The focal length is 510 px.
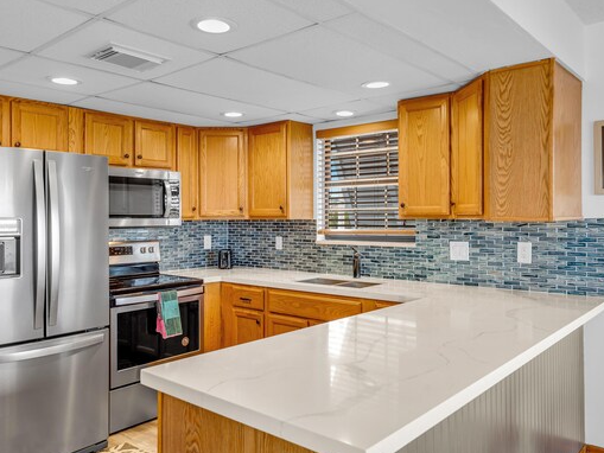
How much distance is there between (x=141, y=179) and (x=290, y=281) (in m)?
1.31

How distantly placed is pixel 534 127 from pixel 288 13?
137cm

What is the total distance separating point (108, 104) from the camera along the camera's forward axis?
11.0ft

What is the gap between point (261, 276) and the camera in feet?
12.9

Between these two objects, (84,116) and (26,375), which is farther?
(84,116)

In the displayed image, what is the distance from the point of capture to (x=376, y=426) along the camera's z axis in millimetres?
1105

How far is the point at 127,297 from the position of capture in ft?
10.5

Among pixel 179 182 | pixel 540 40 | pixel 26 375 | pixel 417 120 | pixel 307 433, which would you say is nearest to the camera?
pixel 307 433

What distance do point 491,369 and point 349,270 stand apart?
2.49m

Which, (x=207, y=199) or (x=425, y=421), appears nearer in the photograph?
(x=425, y=421)

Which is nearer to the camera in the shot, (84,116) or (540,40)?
(540,40)

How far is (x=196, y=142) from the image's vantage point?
13.8 feet

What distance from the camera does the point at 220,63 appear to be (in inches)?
98.7

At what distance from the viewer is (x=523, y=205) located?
254cm

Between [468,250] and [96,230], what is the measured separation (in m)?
2.30

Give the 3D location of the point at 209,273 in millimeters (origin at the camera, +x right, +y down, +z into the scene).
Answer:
(-771, 390, 4197)

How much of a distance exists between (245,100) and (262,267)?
5.85ft

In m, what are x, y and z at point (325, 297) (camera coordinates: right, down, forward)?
(0.16, 0.47, 3.35)

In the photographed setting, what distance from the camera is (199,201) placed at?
165 inches

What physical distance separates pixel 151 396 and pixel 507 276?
241cm

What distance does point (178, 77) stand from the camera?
2.74 m

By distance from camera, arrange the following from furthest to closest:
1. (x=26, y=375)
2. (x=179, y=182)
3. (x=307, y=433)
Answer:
(x=179, y=182) → (x=26, y=375) → (x=307, y=433)

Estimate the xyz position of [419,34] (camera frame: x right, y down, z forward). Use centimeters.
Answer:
(49, -80, 211)
